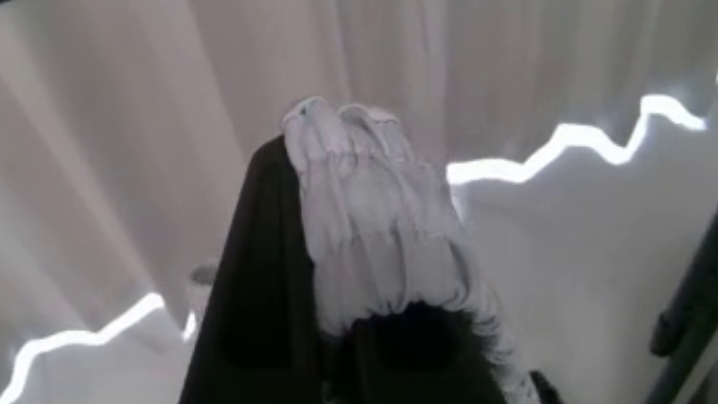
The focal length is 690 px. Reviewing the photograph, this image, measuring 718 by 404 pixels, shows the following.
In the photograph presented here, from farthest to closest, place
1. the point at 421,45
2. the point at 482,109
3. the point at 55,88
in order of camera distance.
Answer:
1. the point at 482,109
2. the point at 421,45
3. the point at 55,88

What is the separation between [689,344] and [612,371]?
1.839ft

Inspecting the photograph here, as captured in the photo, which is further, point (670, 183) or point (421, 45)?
point (670, 183)

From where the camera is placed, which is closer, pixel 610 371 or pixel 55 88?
pixel 55 88

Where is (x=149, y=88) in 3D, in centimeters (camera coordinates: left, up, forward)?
(32.8, 17.8, 103.2)

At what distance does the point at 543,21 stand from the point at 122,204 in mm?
830

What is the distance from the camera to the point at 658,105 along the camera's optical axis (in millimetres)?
1634

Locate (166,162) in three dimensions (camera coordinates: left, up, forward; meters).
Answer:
(0.337, 0.069, 1.163)

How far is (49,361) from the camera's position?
1.35 metres

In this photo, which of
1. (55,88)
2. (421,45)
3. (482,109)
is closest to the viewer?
(55,88)

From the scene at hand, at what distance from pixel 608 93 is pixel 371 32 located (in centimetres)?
63.6

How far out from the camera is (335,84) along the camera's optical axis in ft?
3.87

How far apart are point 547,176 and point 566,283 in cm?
26.5

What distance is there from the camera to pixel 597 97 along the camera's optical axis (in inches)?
60.47

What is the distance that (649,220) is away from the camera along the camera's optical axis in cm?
149.3

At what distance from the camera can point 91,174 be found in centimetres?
108.2

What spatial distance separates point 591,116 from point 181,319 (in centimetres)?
98.9

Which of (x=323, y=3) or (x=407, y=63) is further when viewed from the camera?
(x=407, y=63)

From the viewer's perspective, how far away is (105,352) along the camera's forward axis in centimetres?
135.8

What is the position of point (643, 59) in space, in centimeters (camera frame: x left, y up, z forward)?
(-56.8, 29.0, 146.9)

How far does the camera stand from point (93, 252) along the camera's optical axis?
122.6cm

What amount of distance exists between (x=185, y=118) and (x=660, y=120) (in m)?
1.09

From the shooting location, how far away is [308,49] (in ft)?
3.62
